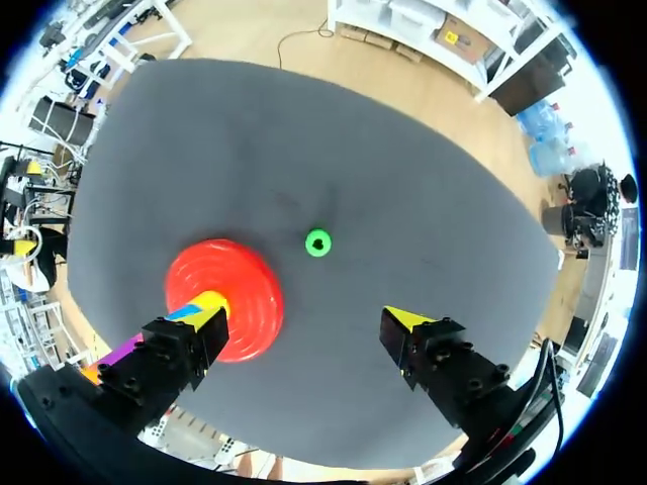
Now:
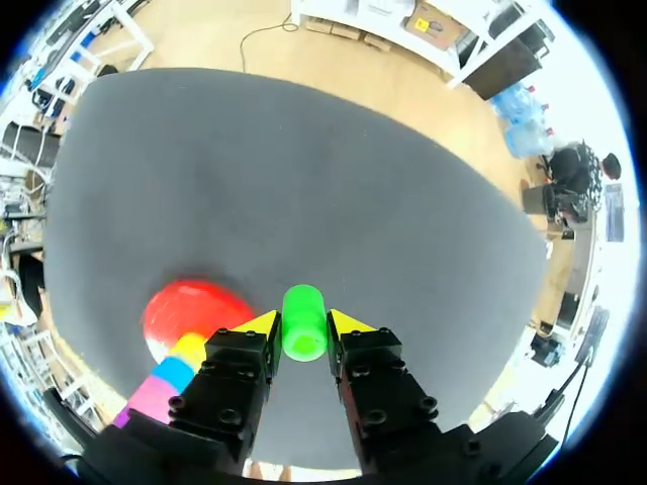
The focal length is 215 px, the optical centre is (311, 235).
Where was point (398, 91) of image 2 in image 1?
[428, 101]
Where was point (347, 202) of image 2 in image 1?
[367, 185]
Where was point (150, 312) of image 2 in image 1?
[176, 266]
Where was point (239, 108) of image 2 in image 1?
[280, 99]
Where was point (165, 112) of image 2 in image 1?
[212, 96]
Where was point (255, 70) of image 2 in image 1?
[291, 68]
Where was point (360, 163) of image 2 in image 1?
[381, 153]
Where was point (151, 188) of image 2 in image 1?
[194, 159]
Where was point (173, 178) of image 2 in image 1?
[216, 152]
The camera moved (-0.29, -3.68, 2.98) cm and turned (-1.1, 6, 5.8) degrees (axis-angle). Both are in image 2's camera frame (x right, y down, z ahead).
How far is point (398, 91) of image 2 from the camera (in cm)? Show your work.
Match in image 1: (428, 101)
Lens distortion: too large to triangulate
Estimated depth ≈ 91.3 cm
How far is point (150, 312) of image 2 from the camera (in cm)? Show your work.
Match in image 1: (176, 266)
Lens distortion: too large to triangulate
Estimated depth ≈ 20.2 cm
